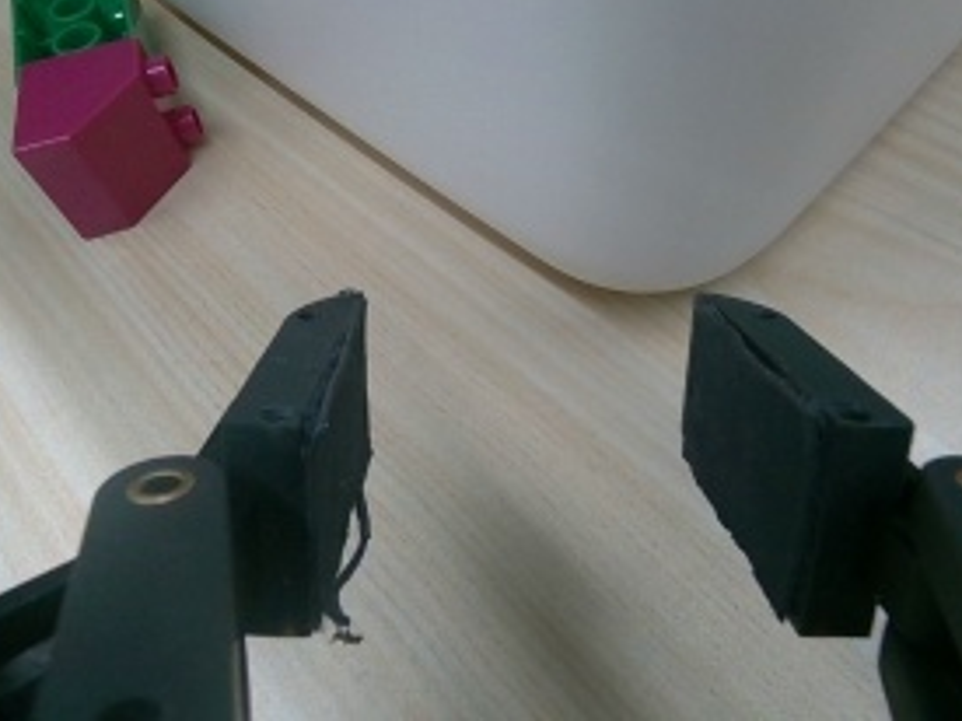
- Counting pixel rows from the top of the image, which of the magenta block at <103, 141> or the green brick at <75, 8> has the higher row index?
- the magenta block
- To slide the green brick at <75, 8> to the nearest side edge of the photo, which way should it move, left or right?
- left
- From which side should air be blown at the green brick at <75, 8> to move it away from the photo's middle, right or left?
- right
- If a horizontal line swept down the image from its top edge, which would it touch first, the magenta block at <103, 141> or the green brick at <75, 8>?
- the green brick
